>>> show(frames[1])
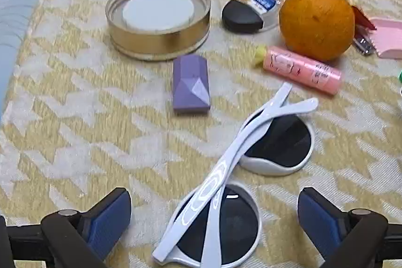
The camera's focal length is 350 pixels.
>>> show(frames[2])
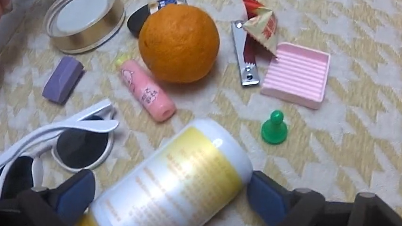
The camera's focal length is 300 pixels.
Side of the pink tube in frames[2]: left.
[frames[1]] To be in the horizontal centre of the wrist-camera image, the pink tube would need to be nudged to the left.
